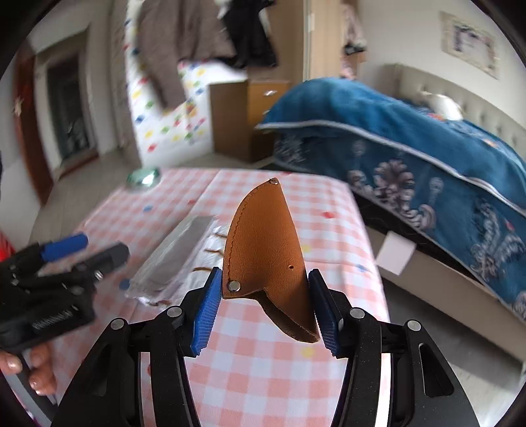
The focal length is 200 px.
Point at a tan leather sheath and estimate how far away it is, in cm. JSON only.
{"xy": [263, 258], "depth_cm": 11.1}
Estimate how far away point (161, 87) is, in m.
0.87
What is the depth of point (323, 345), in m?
0.13
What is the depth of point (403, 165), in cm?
31.7
